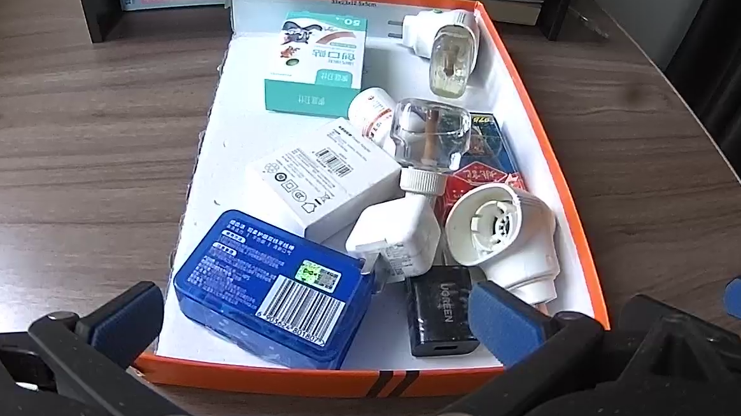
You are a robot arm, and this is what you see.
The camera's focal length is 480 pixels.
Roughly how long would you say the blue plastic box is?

Approx. 9.0 cm.

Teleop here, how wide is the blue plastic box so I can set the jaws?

Approx. 6.3 cm.

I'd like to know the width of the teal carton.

Approx. 6.9 cm.

